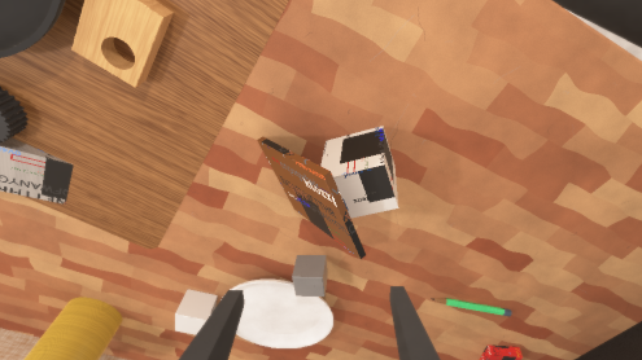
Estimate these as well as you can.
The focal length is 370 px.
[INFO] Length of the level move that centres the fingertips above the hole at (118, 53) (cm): 17
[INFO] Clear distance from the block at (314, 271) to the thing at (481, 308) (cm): 13
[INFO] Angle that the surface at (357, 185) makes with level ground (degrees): 0
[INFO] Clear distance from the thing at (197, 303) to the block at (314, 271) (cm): 12
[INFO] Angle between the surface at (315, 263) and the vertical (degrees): 0
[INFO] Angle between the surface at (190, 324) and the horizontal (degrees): 1
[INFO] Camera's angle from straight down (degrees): 36
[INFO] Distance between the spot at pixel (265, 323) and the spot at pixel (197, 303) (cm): 10
